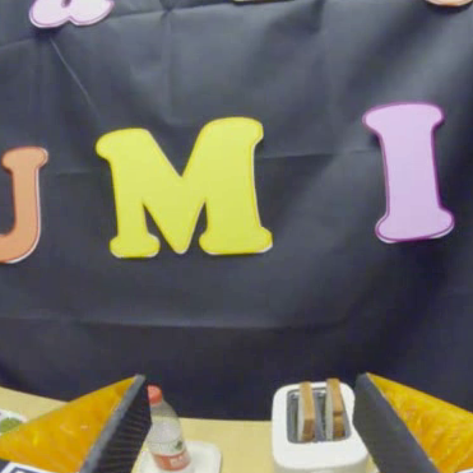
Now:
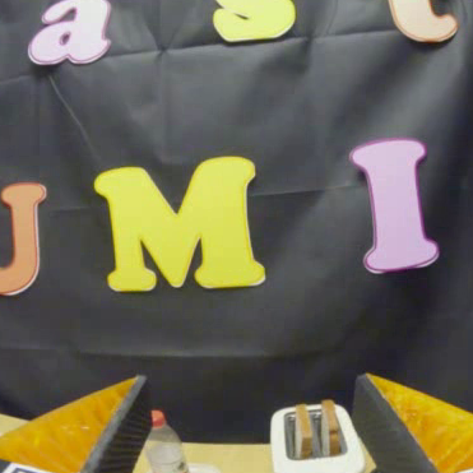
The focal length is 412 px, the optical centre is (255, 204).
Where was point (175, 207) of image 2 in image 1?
[179, 169]
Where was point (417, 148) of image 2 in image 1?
[434, 113]
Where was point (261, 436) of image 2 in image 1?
[264, 414]
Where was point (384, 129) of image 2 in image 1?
[399, 92]
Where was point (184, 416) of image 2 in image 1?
[184, 389]
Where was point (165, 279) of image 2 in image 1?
[168, 245]
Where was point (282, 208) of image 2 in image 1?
[291, 171]
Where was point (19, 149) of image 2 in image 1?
[21, 113]
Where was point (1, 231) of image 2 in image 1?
[3, 197]
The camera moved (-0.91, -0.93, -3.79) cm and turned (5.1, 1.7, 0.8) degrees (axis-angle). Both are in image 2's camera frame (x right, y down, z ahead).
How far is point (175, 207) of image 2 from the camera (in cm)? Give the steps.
Match in image 1: (179, 169)
Lens distortion: too large to triangulate
Depth by eye ≈ 87.0 cm
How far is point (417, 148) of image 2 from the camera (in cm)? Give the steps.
Match in image 1: (434, 113)
Lens distortion: too large to triangulate
Depth by eye ≈ 82.2 cm
